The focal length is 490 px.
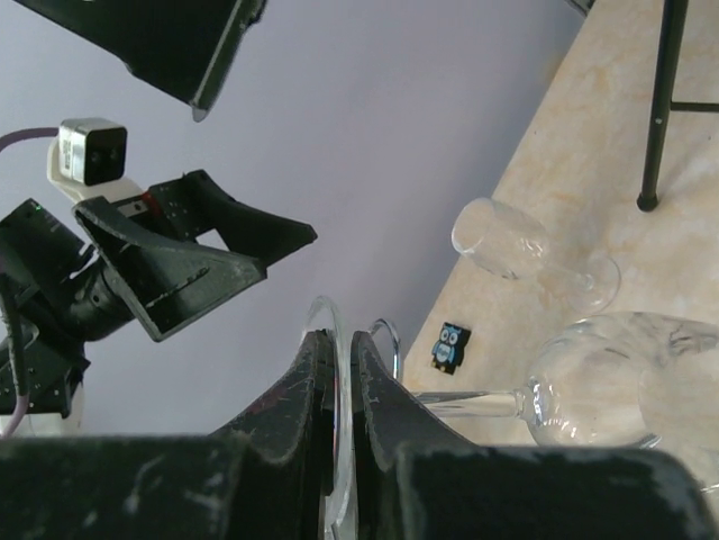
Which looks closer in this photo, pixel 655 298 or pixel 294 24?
pixel 655 298

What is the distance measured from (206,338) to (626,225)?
24.12 inches

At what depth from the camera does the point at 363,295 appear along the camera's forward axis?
833mm

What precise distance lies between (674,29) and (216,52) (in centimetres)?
28.3

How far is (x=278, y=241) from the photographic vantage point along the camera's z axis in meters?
0.39

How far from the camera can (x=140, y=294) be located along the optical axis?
30.8 centimetres

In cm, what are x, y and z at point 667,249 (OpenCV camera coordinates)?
(30.7, -2.1, 48.2)

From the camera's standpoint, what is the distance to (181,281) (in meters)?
0.31

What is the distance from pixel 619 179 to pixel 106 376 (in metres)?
0.77

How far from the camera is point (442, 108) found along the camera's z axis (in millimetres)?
768

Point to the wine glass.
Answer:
(666, 394)

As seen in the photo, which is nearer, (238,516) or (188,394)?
(238,516)

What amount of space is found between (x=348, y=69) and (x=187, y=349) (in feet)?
1.63

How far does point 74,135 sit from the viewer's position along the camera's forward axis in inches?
12.82

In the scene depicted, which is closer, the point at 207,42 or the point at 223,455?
the point at 223,455

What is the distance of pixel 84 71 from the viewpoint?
61.8cm

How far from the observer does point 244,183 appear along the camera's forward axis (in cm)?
71.8

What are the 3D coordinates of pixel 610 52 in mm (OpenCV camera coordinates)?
(338, -293, 653)
